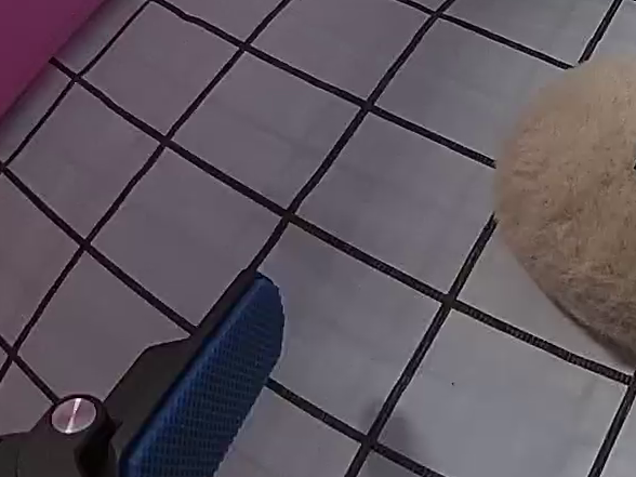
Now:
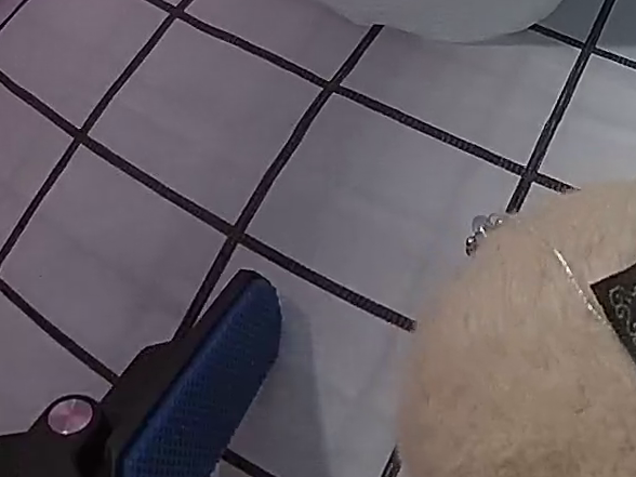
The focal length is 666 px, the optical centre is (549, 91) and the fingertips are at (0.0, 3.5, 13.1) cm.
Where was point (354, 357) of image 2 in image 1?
[447, 184]
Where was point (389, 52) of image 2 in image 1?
out of view
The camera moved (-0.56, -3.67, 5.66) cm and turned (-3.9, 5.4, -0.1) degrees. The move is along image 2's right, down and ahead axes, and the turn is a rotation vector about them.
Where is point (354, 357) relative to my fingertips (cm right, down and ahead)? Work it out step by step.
Same point in image 1: (447, 184)
Lens distortion: too large to triangulate
Depth ≈ 11.2 cm
Right of the camera ≈ -3.6 cm
Down from the camera ≈ 4.9 cm
From the fingertips = (right, down, depth) - fingertips = (-3.6, 4.9, 11.2) - (0.0, 3.5, 13.1) = (-3.6, 1.4, -1.9) cm
If I closed now, would that point be between the fingertips? maybe
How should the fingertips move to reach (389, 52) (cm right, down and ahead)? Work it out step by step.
Same point in image 1: out of view, so can't triangulate
Depth ≈ 15.1 cm
Right of the camera = (x - centre x) × depth / focal length = (389 - 549) × 15.1 / 666 = -3.6 cm
Down from the camera = (y - centre y) × depth / focal length = (52 - 91) × 15.1 / 666 = -0.9 cm
From the fingertips = (right, down, depth) - fingertips = (-3.6, -0.9, 15.1) - (0.0, 3.5, 13.1) = (-3.6, -4.4, 2.0) cm
If I closed now, would that point be between the fingertips? no
